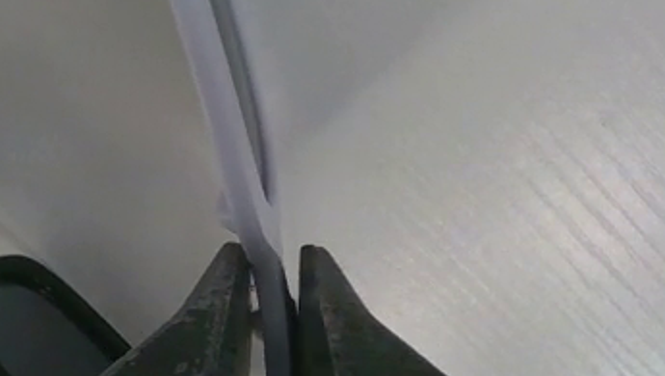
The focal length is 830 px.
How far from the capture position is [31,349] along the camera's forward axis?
16.1 centimetres

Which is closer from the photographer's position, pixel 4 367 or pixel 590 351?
pixel 4 367

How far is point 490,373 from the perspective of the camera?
0.190 metres

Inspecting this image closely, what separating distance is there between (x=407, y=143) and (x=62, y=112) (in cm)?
7.0

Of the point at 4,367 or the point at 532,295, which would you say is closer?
the point at 4,367

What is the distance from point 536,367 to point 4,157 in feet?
0.409

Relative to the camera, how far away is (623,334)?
0.607 feet

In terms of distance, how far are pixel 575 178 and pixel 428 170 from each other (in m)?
0.029

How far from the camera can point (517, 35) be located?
158mm

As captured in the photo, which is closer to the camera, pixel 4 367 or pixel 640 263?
pixel 4 367

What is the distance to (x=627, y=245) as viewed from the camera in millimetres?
176

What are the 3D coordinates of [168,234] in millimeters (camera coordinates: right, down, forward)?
(-35, 10, 177)

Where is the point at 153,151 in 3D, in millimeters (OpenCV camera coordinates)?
(-37, -8, 169)

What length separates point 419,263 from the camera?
0.179 meters

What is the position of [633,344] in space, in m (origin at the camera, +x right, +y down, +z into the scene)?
(0.065, 0.034, 0.186)

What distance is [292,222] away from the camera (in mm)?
175

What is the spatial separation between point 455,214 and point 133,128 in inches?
2.70

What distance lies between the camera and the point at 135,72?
0.162 m

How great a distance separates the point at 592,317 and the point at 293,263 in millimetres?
66

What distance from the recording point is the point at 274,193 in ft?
0.564

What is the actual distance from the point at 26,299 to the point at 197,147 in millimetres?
46
